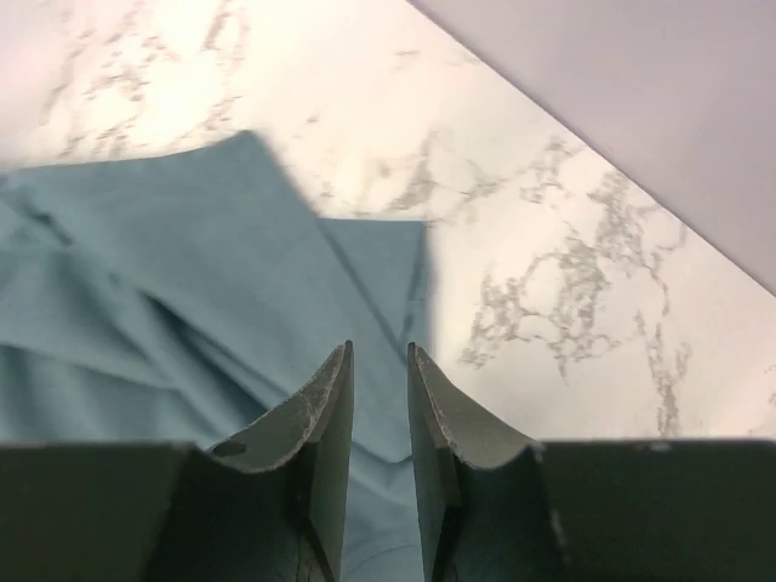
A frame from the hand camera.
Measured from the fingertips, the cloth at pixel 176,291 is 14 cm away.
